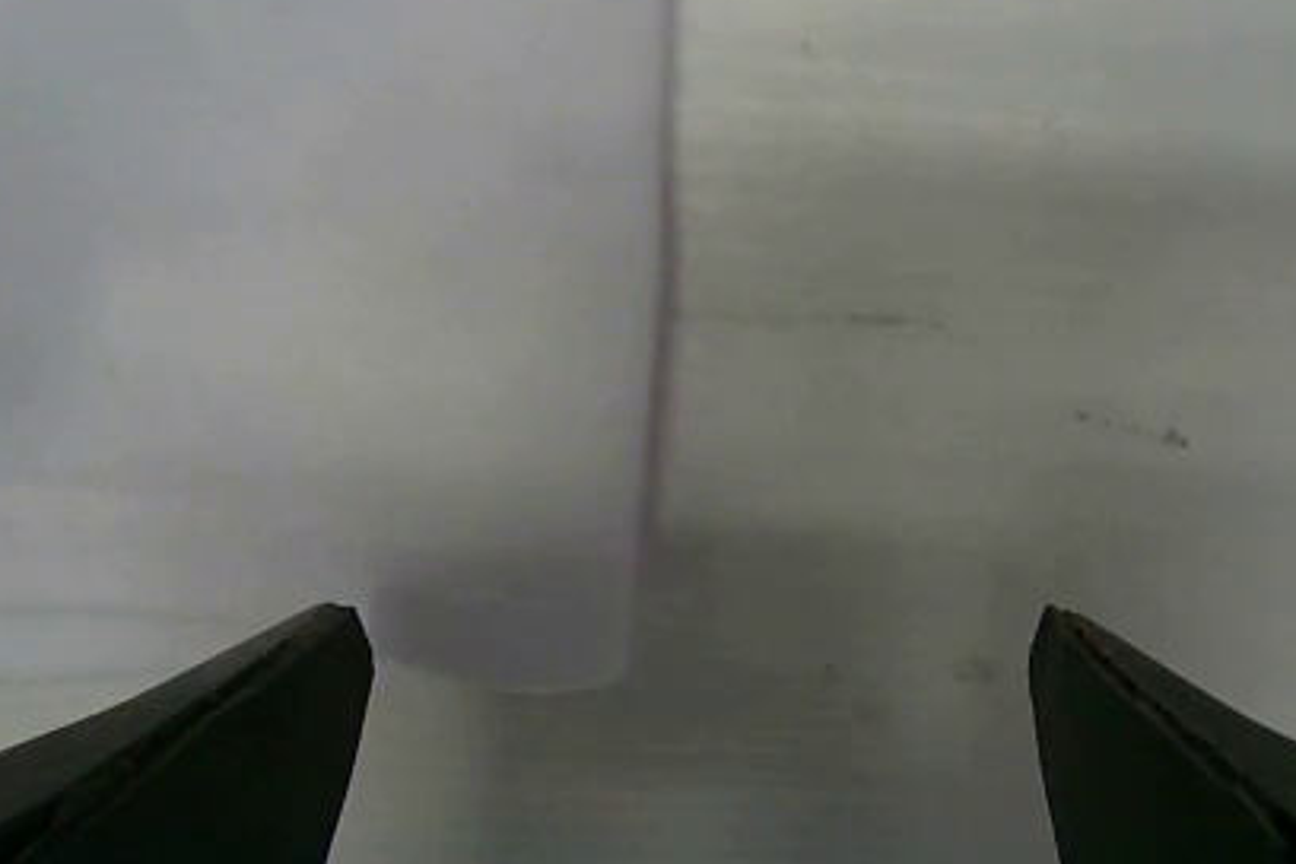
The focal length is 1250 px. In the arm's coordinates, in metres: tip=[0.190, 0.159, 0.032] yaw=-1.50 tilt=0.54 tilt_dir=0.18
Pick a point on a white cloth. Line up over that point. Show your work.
White cloth: at (201, 71)
Going straight down, the gripper lands at: (717, 564)
Gap right in the image ≈ -0.064 m
Gap up in the image ≈ 0.065 m
Image right, in the arm's axes = (cos(yaw), sin(yaw)) = (cos(-1.50), sin(-1.50)) = (0.071, -0.997)
Image up, in the arm's axes = (-sin(yaw), cos(yaw)) = (0.997, 0.071)
Move = gap right × image right + gap up × image up = -0.064 × (0.071, -0.997) + 0.065 × (0.997, 0.071) = (0.060, 0.068) m
New position = tip + move = (0.190, 0.159) + (0.060, 0.068) = (0.250, 0.227) m
Length of the move = √(0.060² + 0.068²) = 0.091 m
Lined up before the move (within 0.02 m)? 0.091 ≥ 0.02, so no
